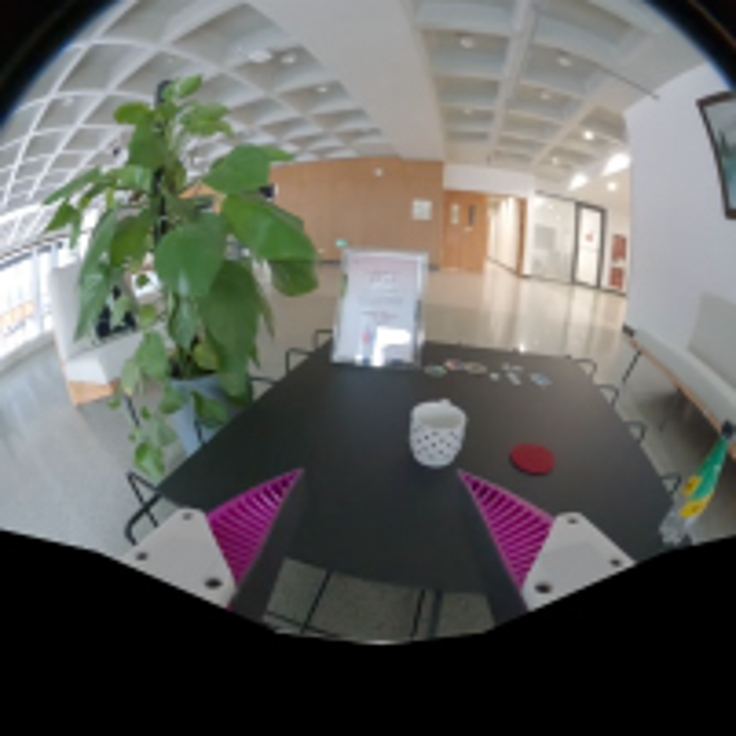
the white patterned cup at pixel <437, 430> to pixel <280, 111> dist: 5.60 m.
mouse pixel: No mouse in this image.
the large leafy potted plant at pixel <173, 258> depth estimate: 0.50 m.
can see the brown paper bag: No.
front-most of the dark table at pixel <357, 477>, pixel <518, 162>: The dark table at pixel <357, 477>.
